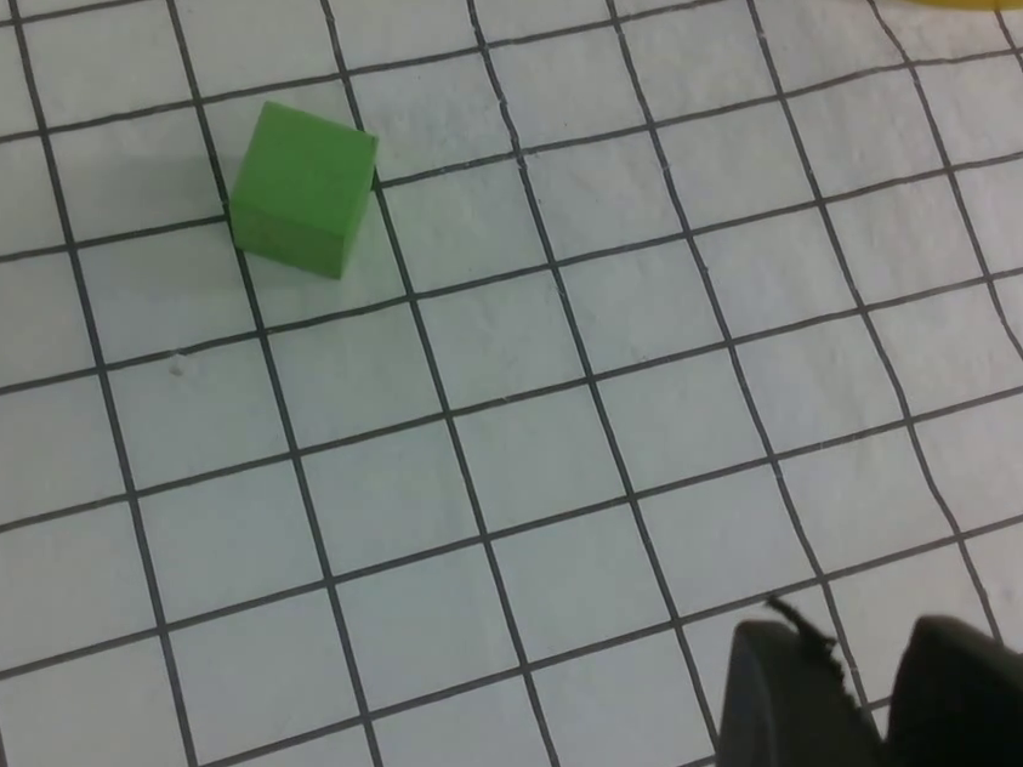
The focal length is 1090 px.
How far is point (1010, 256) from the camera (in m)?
0.388
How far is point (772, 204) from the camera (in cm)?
38.0
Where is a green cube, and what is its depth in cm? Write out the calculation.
Location: (302, 187)
Edge pixels: (278, 262), (326, 119)
Size in the image = sqrt((326 - 278)^2 + (262 - 119)^2) = 151 px
True size: about 4.6 cm
Depth = focal length * true size / size in the image = 1090 * 4.6 / 151 = 33.2 cm
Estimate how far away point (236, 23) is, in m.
0.369
